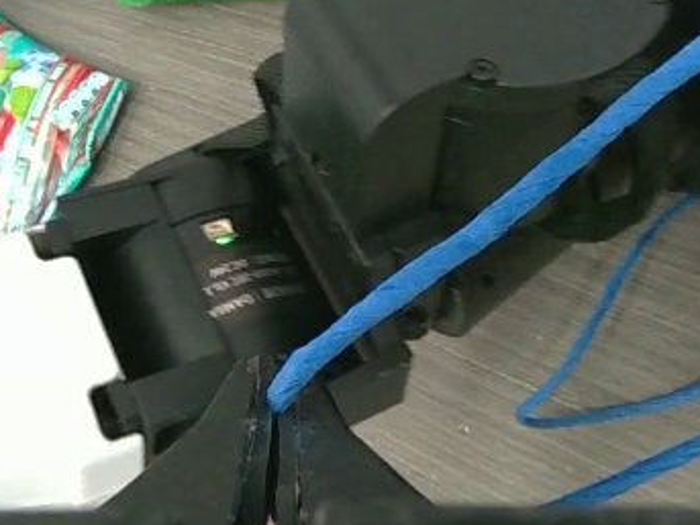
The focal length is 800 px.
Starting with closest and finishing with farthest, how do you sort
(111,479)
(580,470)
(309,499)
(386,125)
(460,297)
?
(309,499) < (386,125) < (111,479) < (460,297) < (580,470)

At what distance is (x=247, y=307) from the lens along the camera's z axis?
7.41 inches

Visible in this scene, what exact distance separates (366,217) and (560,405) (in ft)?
0.63

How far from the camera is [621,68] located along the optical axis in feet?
0.47

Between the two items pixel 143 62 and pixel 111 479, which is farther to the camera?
pixel 143 62

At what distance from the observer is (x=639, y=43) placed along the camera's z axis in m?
0.14

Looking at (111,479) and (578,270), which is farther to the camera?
(578,270)

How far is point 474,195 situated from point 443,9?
0.05 m

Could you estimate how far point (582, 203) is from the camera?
0.21 m

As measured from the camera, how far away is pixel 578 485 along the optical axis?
0.33 m

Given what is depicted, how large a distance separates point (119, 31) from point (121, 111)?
5.3 cm

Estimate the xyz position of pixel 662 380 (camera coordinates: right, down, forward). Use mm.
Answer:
(122, 46, 322)

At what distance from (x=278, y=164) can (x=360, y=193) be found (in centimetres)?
4.9

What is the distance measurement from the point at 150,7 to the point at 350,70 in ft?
1.20

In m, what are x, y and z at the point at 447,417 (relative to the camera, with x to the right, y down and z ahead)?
(0.042, 0.068, 0.352)

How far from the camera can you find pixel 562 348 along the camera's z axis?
0.34 metres

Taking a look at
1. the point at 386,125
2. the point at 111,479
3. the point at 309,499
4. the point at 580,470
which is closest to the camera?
the point at 309,499

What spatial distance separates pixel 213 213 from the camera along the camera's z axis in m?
0.20

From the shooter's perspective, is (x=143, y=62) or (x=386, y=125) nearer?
(x=386, y=125)

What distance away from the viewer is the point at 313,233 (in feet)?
0.67

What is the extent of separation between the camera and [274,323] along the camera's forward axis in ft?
0.62

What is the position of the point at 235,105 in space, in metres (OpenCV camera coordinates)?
(-0.062, -0.085, 0.433)
